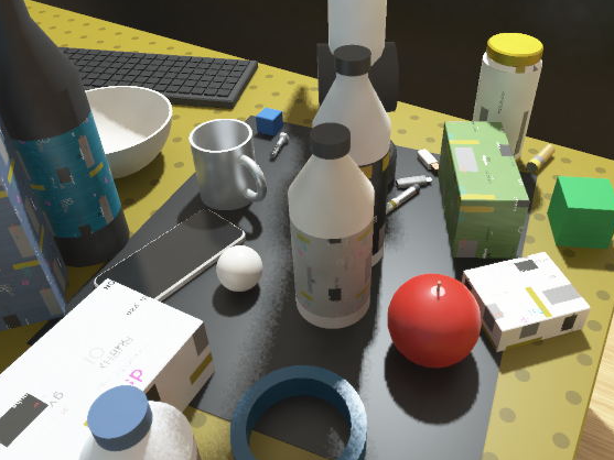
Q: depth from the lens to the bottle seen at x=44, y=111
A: 47.2 cm
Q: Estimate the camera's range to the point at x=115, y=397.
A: 31.5 cm
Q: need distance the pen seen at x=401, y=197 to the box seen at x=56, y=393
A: 38.4 cm
